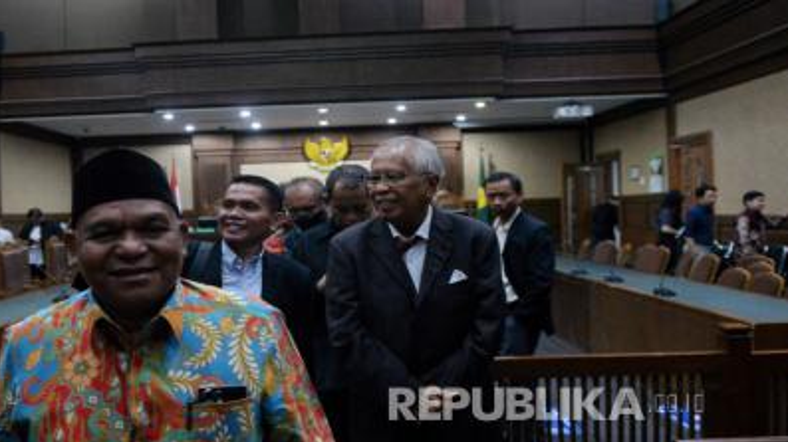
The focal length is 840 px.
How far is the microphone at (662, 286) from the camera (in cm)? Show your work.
Opposite edges: (666, 272), (666, 297)
Actual span parallel to the image plane ~ 17.5 cm
Apparent span = 297 - 272 = 25 px
Distance from the camera = focal length * actual span / apparent span = 840 * 17.5 / 25 = 588.0 cm
